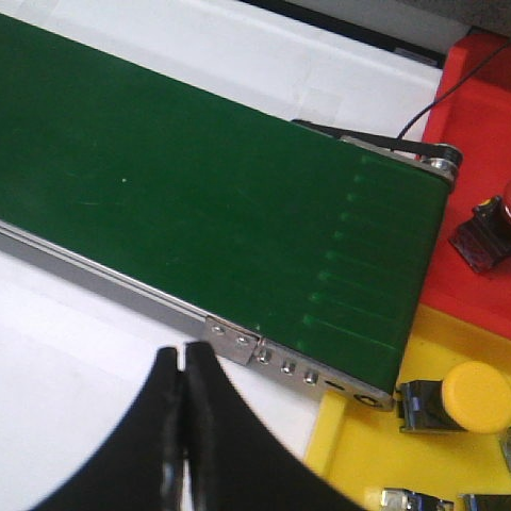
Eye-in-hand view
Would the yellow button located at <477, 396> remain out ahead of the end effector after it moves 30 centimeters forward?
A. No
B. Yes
A.
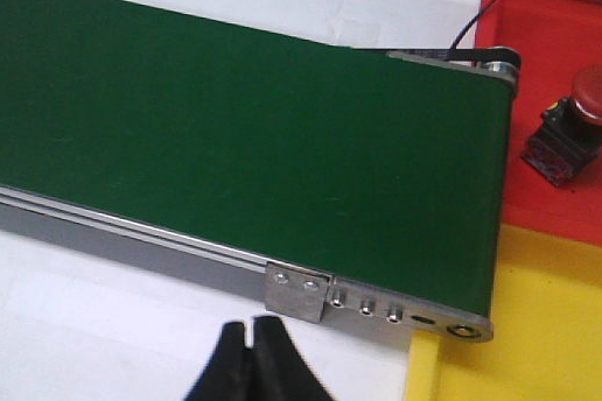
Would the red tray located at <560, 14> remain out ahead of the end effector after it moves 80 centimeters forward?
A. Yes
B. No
B.
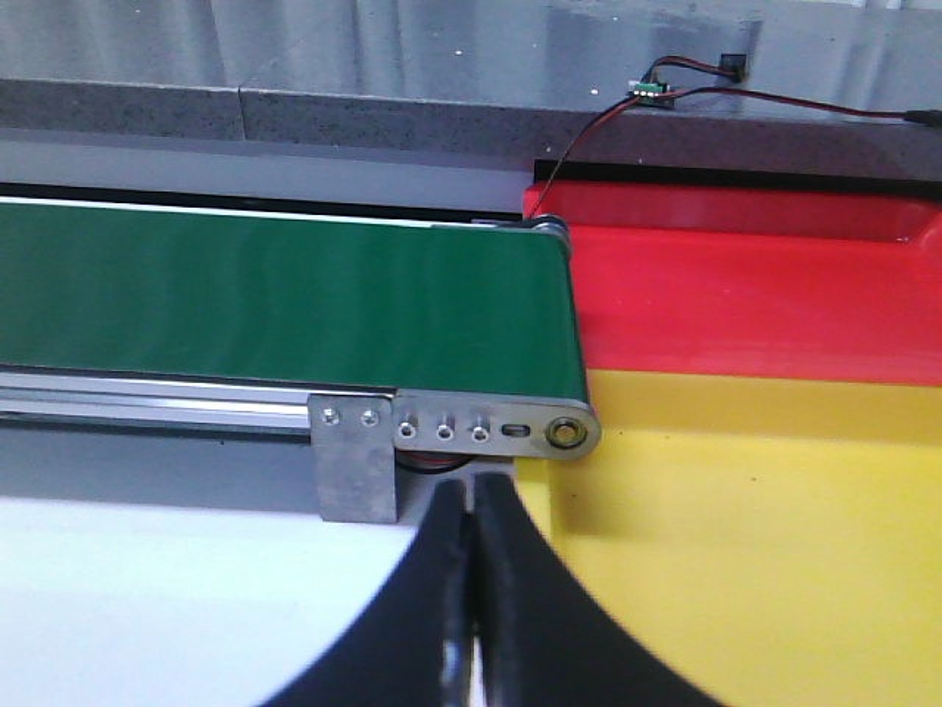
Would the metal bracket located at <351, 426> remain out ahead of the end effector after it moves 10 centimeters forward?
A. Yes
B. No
A.
